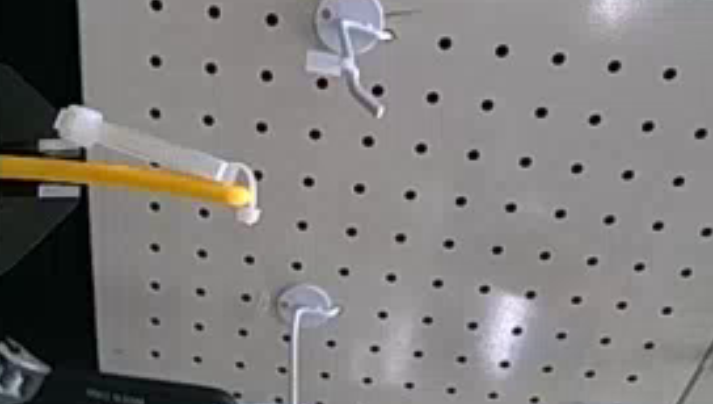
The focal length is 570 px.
Does the pegboard at (460, 276) or point (14, 321) sit farther from the camera?
point (14, 321)
Out of point (137, 253) and point (638, 6), which one is the farther away?
point (137, 253)
Where along the depth axis is point (622, 66), counting from the camera, in meters? Round it. Leave out the unit.
0.29
what is distance of point (460, 216) to the camera
Answer in meters. Round it. Leave out the unit.
0.33
how far is it point (14, 321) to the pegboard at (460, 276)
Answer in meters. Round it. Leave out the unit.
0.36
Can you tell if point (543, 200) is more than 0.2 metres away from the camera?
yes
